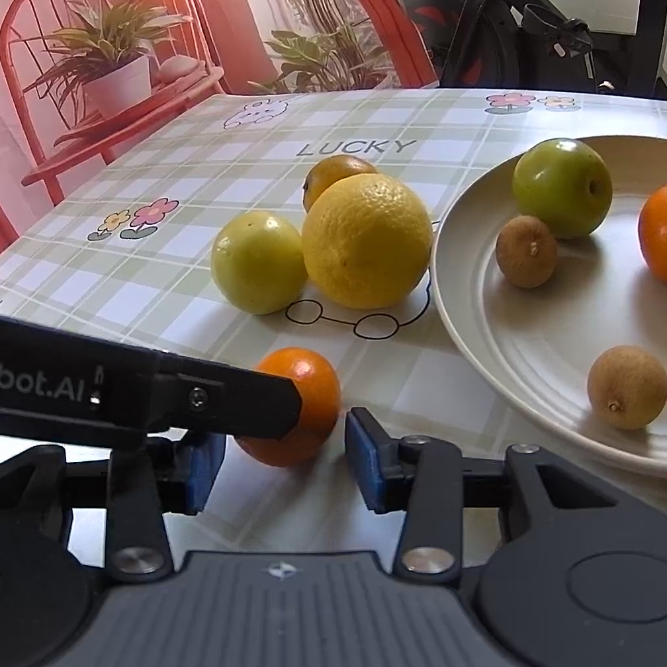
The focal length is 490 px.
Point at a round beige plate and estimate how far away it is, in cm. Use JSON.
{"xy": [536, 343], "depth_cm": 16.4}
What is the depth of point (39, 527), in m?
0.06
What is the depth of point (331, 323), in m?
0.21
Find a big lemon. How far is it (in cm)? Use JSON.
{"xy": [367, 232], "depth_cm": 17.9}
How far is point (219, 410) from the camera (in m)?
0.09
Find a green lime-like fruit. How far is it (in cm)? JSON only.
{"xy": [257, 253], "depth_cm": 21.3}
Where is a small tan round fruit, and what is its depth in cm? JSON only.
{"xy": [628, 388], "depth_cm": 11.4}
